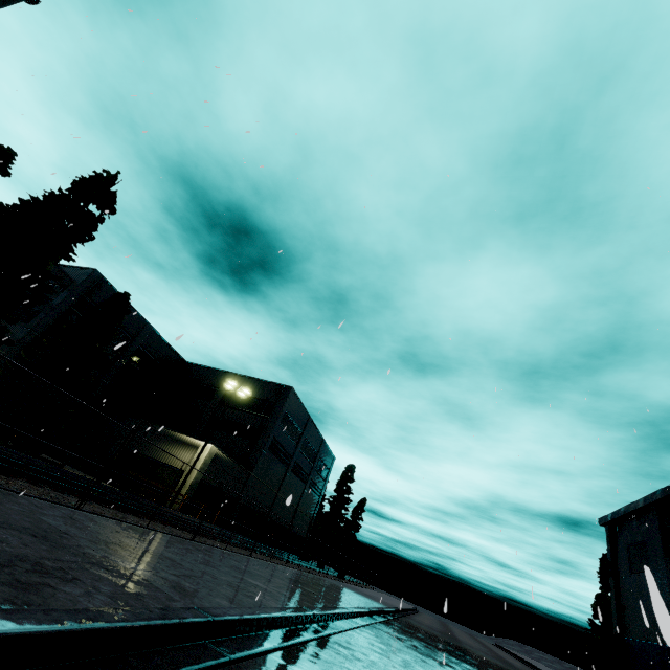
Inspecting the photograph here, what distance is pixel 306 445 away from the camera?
4559cm

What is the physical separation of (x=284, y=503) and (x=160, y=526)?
33.3 metres

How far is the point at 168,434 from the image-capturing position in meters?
28.6

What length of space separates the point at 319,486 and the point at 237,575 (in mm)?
47904

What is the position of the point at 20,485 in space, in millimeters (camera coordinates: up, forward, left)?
(-3426, 7641, 7175)

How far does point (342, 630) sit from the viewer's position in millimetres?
8625

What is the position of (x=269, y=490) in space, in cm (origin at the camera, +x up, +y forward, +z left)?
(-1745, 3759, 734)

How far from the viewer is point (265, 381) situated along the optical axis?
3984 cm

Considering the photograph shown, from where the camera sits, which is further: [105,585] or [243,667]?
[243,667]

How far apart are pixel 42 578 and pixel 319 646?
541cm

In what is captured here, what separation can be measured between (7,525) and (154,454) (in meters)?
26.7

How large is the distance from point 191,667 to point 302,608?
5.16 metres

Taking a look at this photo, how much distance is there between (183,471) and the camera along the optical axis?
86.1 ft

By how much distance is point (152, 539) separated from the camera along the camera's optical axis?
815 cm

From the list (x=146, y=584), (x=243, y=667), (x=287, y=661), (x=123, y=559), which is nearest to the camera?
(x=243, y=667)

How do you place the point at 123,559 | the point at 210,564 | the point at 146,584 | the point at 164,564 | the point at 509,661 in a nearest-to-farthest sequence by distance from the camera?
the point at 146,584 → the point at 123,559 → the point at 164,564 → the point at 210,564 → the point at 509,661

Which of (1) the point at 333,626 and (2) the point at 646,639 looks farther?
(2) the point at 646,639

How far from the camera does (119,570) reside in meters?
4.51

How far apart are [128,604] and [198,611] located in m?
1.00

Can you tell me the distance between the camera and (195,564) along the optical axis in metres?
7.30

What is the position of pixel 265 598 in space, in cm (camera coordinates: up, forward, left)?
(-548, 697, 145)

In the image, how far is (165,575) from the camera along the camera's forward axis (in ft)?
17.4

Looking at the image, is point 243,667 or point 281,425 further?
point 281,425
